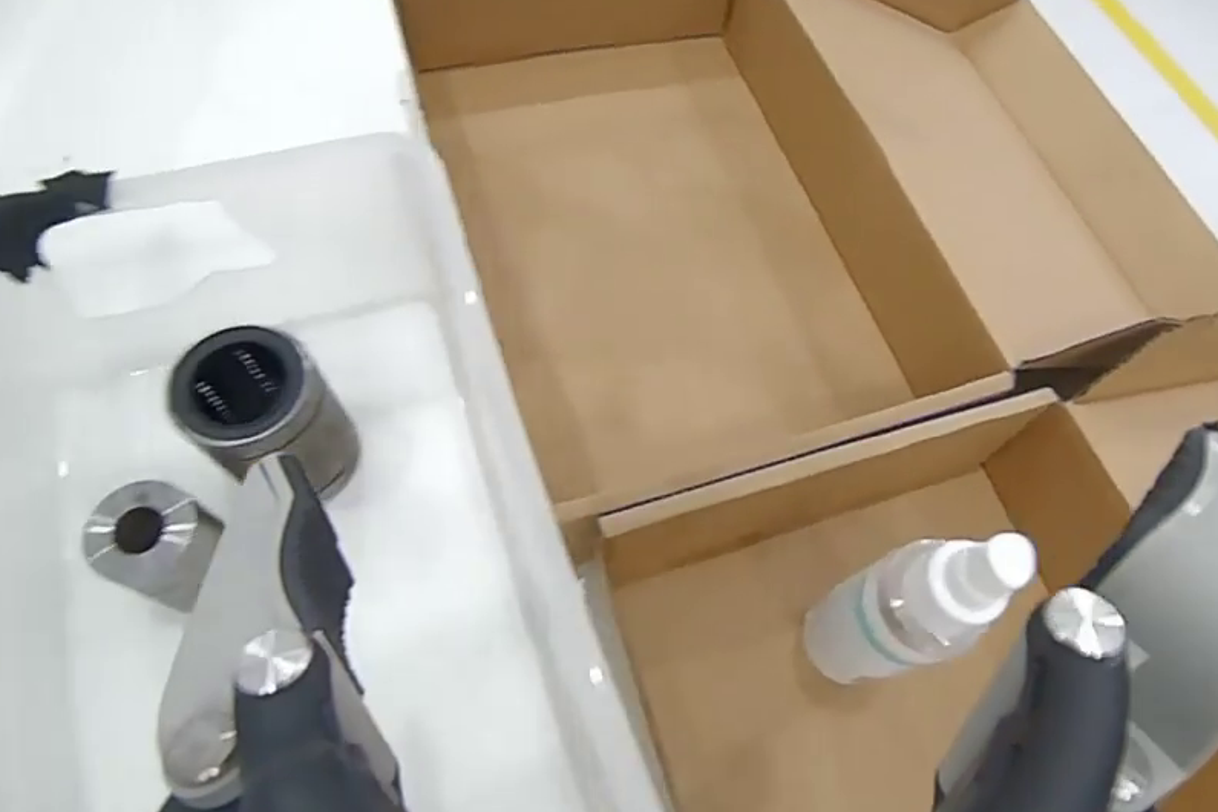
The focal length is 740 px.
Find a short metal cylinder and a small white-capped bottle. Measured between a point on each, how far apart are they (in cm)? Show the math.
Short metal cylinder: pixel (242, 394), depth ≈ 28.3 cm
Small white-capped bottle: pixel (924, 602), depth ≈ 22.5 cm
Offset in the image plane ≈ 25.7 cm
Depth offset = 28.3 − 22.5 = 5.8 cm
Straight-line distance = √(offset in the image plane² + depth offset²) = √(25.7² + 5.8²) = 26.3 cm
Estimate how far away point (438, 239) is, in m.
0.272
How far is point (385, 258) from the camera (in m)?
0.332
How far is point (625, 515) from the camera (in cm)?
26.6
